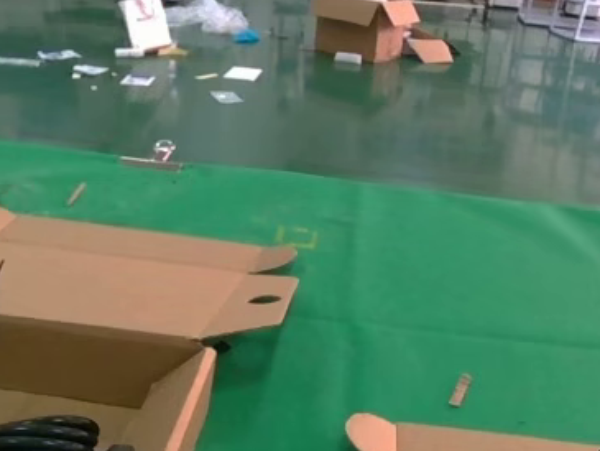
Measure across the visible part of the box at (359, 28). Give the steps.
Real size ≈ 53.8 cm
Opposite edges: (317, 25), (403, 32)
Apparent size = √((403 − 317)² + (32 − 25)²) = 86 px
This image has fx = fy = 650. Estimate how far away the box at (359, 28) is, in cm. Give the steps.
Depth = focal length × real size ÷ apparent size = 650 × 53.8 ÷ 86 = 406.6 cm
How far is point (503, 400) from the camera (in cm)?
43.6
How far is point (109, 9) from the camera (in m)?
4.749
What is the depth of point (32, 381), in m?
0.403
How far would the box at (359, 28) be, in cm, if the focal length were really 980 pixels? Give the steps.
Depth = focal length × real size ÷ apparent size = 980 × 53.8 ÷ 86 = 613.1 cm
